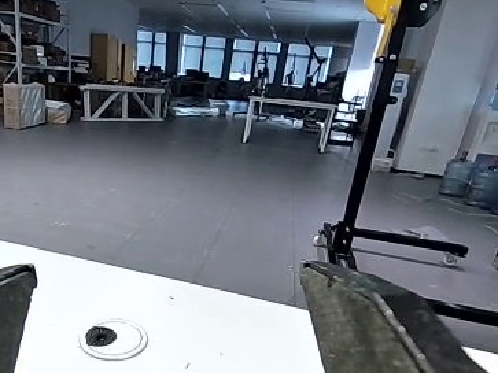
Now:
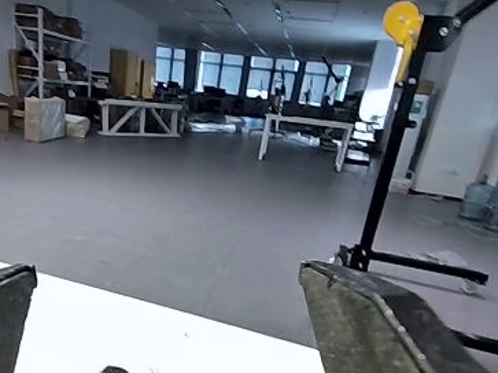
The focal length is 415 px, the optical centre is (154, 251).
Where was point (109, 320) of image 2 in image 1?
[94, 286]
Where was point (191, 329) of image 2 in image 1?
[177, 292]
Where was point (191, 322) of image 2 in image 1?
[176, 286]
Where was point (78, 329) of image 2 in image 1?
[64, 295]
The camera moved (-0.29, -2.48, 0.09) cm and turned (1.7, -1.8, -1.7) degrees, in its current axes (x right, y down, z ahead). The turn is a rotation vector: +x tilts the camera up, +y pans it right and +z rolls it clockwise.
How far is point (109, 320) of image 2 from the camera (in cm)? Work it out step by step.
In image 1: (94, 286)
Lens distortion: small
Without the rotation = (94, 286) rotated by (-1.7, 1.8, 1.7) degrees = (106, 297)
Disparity in y = 297 − 320 = -23 px
Pixels from centre = 297 − 251 = 46 px
Depth = (focal length × move down − pixels from centre × move ahead) ÷ disparity = (415 × (-2.48) − 46 × 0.09) ÷ (-23) = (-1029.2 − 4.14) ÷ (-23) = -1033.34 ÷ (-23) = 44.9 cm
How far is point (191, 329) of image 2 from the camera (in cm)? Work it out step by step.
In image 1: (177, 292)
Lens distortion: small
Without the rotation = (177, 292) rotated by (-1.7, 1.8, 1.7) degrees = (189, 305)
Disparity in y = 305 − 329 = -24 px
Pixels from centre = 305 − 251 = 54 px
Depth = (focal length × move down − pixels from centre × move ahead) ÷ disparity = (415 × (-2.48) − 54 × 0.09) ÷ (-24) = (-1029.2 − 4.86) ÷ (-24) = -1034.06 ÷ (-24) = 43.1 cm
